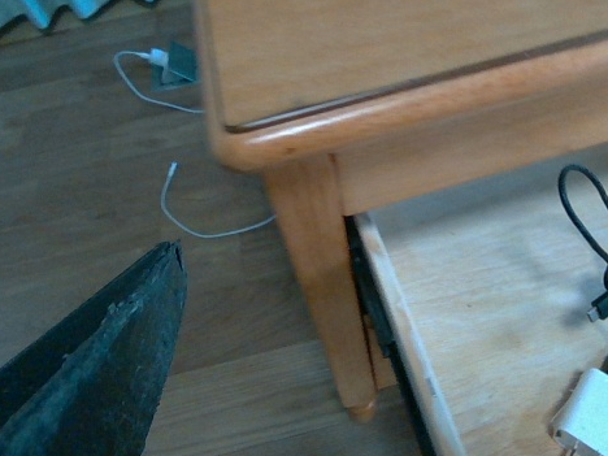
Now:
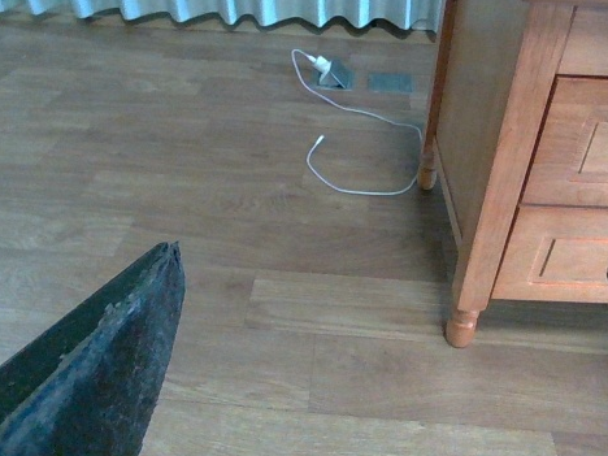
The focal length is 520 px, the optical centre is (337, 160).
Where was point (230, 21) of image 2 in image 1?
[41, 23]
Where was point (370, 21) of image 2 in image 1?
out of view
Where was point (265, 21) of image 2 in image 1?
[84, 11]
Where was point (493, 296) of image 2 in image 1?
[378, 389]
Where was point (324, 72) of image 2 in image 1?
[164, 66]
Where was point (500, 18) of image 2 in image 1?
hidden
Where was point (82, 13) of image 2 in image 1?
out of view
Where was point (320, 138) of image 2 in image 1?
[172, 166]
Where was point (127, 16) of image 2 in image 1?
out of view
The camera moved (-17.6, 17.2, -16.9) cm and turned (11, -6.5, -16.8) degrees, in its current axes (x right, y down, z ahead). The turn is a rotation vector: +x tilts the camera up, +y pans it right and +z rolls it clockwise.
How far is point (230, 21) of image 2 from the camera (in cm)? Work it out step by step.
Match in image 1: (41, 23)
Lens distortion: small
Without the rotation = (41, 23) rotated by (-11, 6.5, 16.8) degrees = (157, 65)
Parallax in x = 157 - 230 = -73 px
Pixels from centre = 157 - 337 = -180 px
Depth = (focal length · move right - pixels from centre · move ahead) / parallax = (520 · (-17.6) - (-180) · (-16.9)) / (-73) = (-9152 - 3042) / (-73) = -12194 / (-73) = 167.0 cm
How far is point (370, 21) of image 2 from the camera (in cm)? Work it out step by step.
Match in image 1: out of view, so can't triangulate
Estimated depth ≈ 174.6 cm
